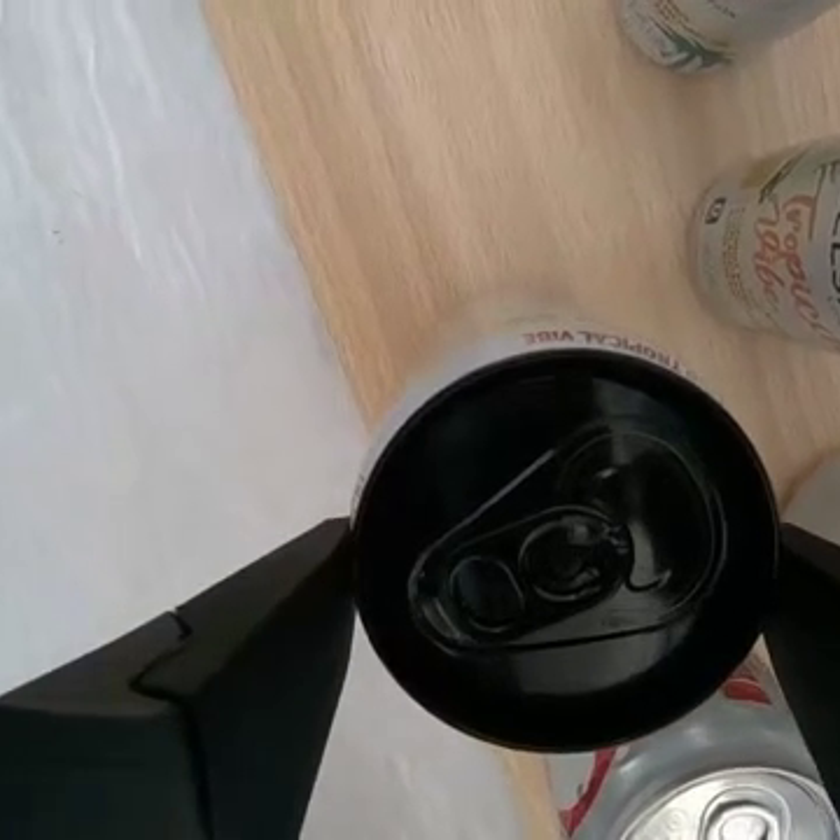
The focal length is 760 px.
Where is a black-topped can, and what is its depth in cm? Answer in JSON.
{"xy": [565, 516], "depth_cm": 9.6}
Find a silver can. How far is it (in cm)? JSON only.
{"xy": [717, 778], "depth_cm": 15.3}
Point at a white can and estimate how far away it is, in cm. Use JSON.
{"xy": [696, 36], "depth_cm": 20.3}
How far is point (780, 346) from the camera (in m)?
0.258
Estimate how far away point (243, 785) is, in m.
0.068
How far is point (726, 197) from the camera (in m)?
0.224
